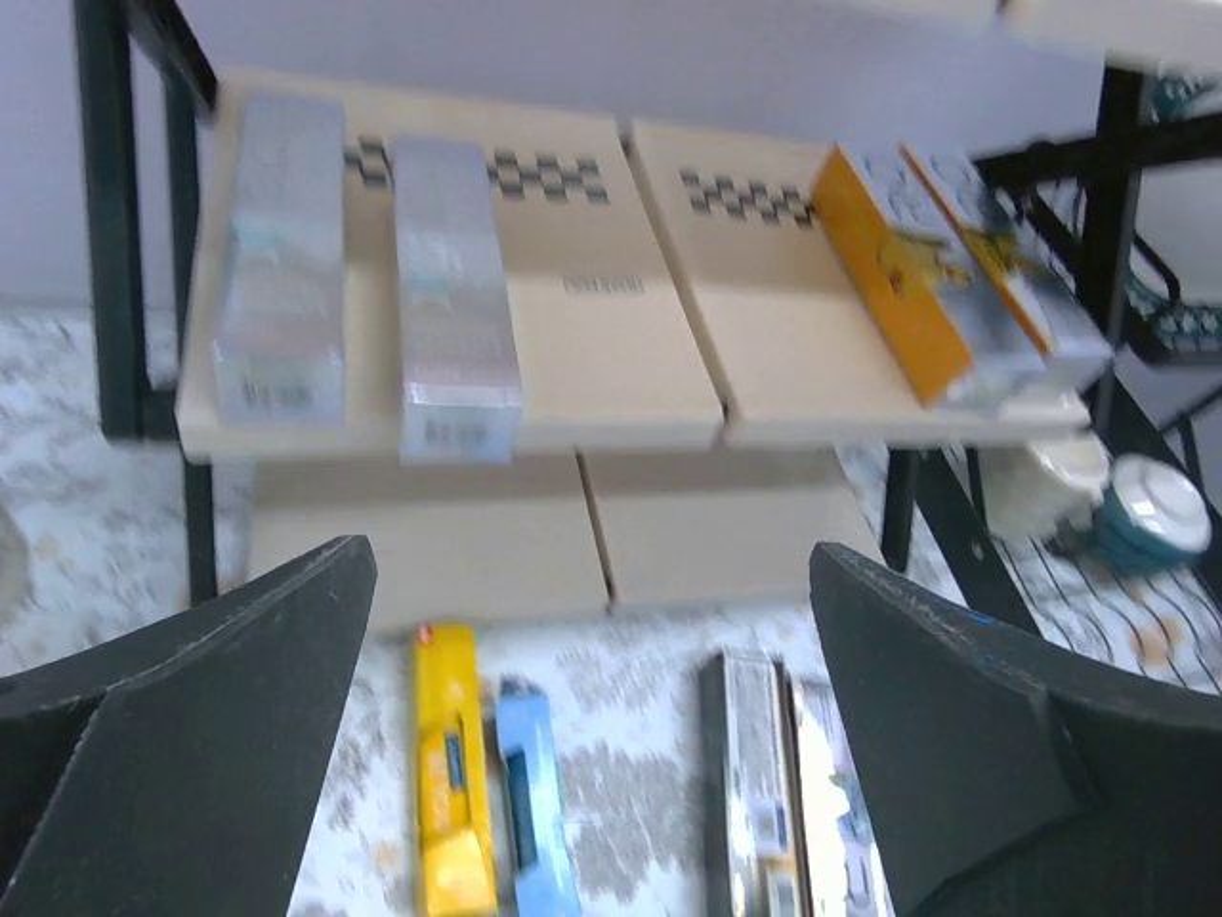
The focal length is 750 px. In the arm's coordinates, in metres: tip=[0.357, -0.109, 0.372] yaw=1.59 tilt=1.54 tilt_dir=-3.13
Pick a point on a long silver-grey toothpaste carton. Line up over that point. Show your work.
Long silver-grey toothpaste carton: pixel (455, 319)
Spot straight below the gripper: (425, 853)
Error right in the image ≈ -0.033 m, after correcting for the viewing angle (in raw pixels, the point is right of the landing spot)
Error up in the image ≈ 0.141 m
Image right, in the arm's axes = (cos(yaw), sin(yaw)) = (cos(1.59), sin(1.59)) = (-0.019, 1.000)
Image up, in the arm's axes = (-sin(yaw), cos(yaw)) = (-1.000, -0.019)
Move = error right × image right + error up × image up = -0.033 × (-0.019, 1.000) + 0.141 × (-1.000, -0.019) = (-0.140, -0.036) m
Goal = tip + move = (0.357, -0.109) + (-0.140, -0.036) = (0.217, -0.145) m
Length of the move = √((-0.140)² + (-0.036)²) = 0.145 m
Lined up to begin with (within 0.02 m)? 0.145 ≥ 0.02, so no
